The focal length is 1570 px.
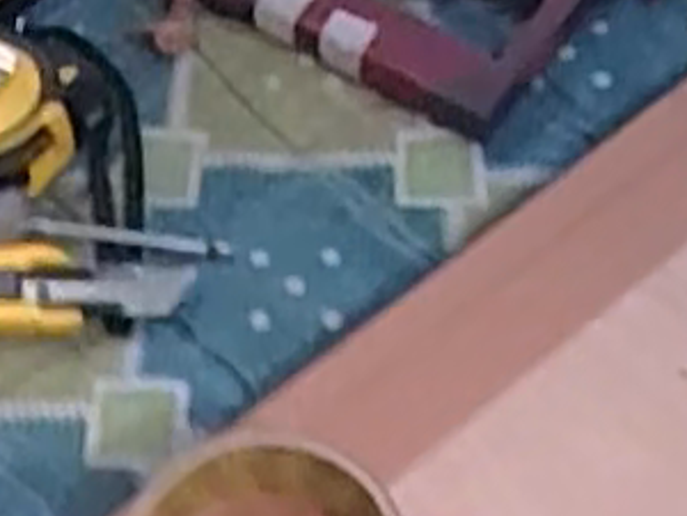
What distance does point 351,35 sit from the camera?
60.0cm

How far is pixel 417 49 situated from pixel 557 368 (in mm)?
134

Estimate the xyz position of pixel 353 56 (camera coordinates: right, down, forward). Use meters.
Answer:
(0.004, -0.078, 0.604)

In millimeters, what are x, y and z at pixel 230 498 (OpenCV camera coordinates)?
(-37, 78, 513)

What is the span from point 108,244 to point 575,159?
0.582 ft

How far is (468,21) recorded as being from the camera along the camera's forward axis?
2.019 feet

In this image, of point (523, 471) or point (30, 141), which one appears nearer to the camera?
point (523, 471)

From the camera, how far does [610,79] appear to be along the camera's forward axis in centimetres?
60.6

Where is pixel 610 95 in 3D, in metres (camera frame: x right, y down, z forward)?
(0.103, -0.063, 0.605)

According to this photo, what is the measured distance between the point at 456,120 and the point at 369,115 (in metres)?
0.035

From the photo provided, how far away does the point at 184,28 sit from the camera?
62.3 cm

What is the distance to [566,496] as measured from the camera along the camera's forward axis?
0.514m

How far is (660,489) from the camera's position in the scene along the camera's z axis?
1.698 feet

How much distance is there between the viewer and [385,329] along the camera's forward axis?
1.797ft

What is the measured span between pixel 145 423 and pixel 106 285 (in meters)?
0.053

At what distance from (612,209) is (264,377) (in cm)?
14.0

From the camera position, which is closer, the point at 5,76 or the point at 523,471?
the point at 523,471

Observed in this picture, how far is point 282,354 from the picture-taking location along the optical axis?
554 millimetres

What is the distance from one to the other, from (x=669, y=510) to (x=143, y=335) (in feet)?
0.613

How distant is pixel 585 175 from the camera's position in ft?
1.900
